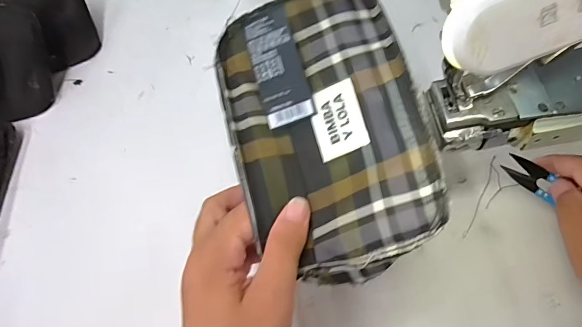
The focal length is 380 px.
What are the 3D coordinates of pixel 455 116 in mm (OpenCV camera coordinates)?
(100, -28, 222)

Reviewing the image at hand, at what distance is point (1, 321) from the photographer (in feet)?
1.165

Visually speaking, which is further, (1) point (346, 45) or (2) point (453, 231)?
(2) point (453, 231)

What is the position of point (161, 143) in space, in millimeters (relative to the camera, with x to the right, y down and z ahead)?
(-144, -22, 456)

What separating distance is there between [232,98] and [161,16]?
30.4 cm

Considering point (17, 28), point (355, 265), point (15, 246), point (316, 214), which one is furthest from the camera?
point (17, 28)

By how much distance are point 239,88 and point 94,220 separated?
0.235 metres

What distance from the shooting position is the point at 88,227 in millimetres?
412

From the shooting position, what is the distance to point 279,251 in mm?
231

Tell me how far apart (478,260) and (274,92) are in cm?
21.8

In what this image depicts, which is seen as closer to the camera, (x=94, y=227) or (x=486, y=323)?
(x=486, y=323)

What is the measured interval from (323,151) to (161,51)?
1.035ft

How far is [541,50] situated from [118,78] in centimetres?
46.2

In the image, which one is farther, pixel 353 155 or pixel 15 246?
pixel 15 246

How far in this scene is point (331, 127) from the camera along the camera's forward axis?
0.853 feet

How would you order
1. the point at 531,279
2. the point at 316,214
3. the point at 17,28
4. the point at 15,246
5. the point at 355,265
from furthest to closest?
the point at 17,28 > the point at 15,246 > the point at 531,279 > the point at 316,214 > the point at 355,265

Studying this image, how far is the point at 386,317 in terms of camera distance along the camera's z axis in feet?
1.010

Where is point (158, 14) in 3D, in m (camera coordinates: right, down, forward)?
(-0.169, -0.193, 0.529)

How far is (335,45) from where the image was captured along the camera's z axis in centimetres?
26.7

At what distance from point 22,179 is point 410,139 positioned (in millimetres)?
394

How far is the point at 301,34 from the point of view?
0.276 metres

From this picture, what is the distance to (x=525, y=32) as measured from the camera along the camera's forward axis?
0.112 m

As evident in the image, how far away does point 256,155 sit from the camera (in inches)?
10.59
